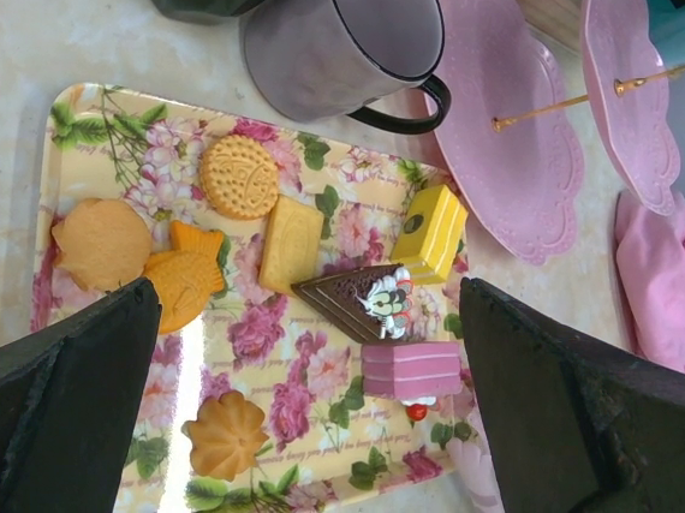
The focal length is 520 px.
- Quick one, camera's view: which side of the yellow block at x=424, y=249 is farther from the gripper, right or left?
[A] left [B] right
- [B] right
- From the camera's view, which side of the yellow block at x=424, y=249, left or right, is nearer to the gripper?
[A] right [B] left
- [B] left
